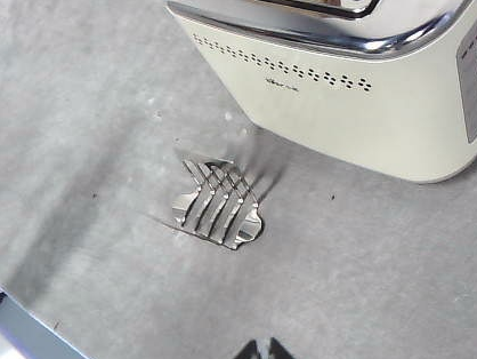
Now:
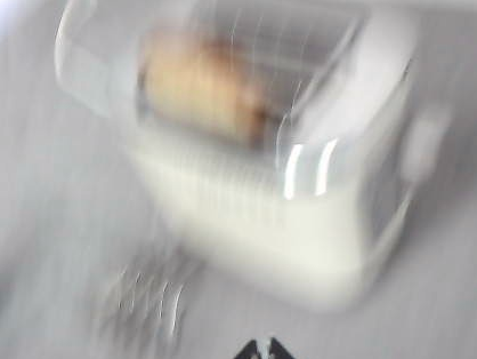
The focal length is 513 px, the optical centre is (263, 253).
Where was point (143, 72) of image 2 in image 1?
out of view
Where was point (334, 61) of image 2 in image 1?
out of view
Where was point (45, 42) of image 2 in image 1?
out of view
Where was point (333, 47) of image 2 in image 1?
out of view
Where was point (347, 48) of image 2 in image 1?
out of view
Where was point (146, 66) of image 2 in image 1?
out of view
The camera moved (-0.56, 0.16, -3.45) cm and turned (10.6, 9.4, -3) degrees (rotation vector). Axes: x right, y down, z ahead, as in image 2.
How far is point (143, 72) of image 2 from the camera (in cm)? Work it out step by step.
Same point in image 1: out of view, so can't triangulate
Estimated depth ≈ 44.6 cm
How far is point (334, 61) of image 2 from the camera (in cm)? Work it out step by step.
Same point in image 1: out of view, so can't triangulate
Estimated depth ≈ 39.2 cm
